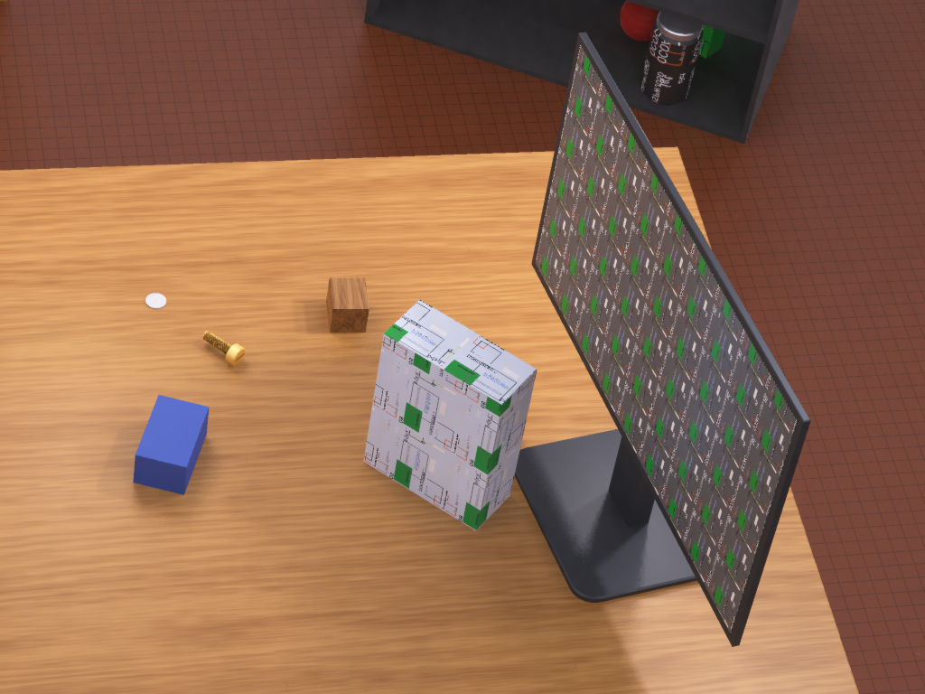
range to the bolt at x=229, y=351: 3.4 metres
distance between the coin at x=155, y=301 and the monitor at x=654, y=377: 0.6 metres
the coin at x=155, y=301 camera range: 3.4 metres
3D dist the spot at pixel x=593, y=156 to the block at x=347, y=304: 0.4 metres
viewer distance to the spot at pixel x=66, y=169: 3.5 metres
